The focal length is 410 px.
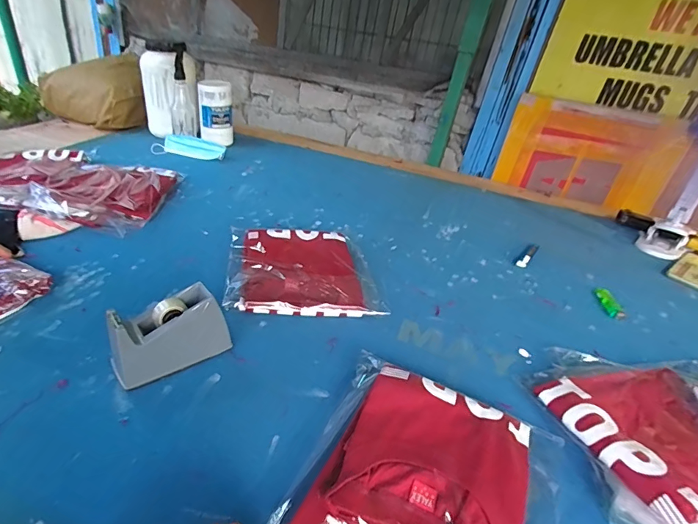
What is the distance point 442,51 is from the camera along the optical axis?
138.4 cm

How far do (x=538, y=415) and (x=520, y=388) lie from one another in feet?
0.149

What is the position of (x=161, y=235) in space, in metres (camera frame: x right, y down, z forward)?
(-0.354, -0.048, 0.733)

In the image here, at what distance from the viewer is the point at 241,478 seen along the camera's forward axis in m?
0.397

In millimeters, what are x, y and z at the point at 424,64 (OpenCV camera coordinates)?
(237, -647, 1418)

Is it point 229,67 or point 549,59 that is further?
point 229,67

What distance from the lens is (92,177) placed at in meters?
0.830

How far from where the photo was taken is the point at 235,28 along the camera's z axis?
1.558 m

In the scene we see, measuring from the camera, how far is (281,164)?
1156mm

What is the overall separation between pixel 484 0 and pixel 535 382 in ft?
3.480

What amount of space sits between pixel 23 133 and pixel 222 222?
2.702ft

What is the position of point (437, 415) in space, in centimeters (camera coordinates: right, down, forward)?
(9.8, 17.5, 47.6)

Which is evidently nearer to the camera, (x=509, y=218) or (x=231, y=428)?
(x=231, y=428)

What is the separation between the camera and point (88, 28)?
6.236 feet

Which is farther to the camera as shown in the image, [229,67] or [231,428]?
[229,67]

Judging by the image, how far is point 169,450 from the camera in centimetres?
40.4

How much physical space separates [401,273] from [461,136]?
84.7 cm

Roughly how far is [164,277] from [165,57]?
78.7cm

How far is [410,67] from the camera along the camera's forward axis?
1447mm

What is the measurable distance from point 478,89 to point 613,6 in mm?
358

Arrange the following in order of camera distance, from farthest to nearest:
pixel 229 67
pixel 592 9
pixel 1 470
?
pixel 229 67 → pixel 592 9 → pixel 1 470

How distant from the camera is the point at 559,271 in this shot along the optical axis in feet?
2.863

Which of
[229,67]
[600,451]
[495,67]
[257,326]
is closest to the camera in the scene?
[600,451]
